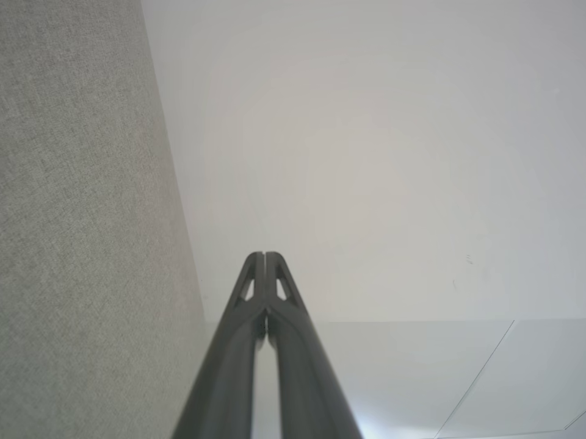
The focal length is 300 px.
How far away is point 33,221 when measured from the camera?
0.496 ft

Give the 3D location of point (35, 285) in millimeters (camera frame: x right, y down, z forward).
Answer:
(-143, 37, 153)

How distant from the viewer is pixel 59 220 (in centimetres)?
16.9

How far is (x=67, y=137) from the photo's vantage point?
0.176 meters

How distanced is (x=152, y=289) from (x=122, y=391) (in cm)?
9.0

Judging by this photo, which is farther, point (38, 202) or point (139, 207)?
point (139, 207)

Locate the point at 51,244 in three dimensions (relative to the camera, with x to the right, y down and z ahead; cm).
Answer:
(-14.3, 1.5, 16.4)

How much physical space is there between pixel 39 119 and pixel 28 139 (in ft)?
0.049

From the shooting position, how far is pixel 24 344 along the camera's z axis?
0.147m

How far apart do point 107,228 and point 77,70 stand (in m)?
0.113

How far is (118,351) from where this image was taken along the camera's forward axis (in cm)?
23.1

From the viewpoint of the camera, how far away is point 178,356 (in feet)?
1.196

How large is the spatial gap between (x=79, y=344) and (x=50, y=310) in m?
0.038

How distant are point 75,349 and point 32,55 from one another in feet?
0.596

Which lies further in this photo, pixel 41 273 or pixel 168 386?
pixel 168 386

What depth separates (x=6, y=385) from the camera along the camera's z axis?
0.137m

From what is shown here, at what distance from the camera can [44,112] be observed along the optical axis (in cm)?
15.7

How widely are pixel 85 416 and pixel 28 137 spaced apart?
0.620 ft

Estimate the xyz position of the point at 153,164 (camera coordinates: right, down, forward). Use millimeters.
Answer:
(-146, -58, 301)

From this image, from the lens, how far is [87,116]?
0.195m

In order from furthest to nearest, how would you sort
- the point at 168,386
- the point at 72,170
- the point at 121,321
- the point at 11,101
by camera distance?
the point at 168,386 > the point at 121,321 > the point at 72,170 > the point at 11,101

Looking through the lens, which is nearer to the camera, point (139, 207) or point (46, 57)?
point (46, 57)

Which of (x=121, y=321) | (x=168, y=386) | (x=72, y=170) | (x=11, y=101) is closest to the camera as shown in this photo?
(x=11, y=101)
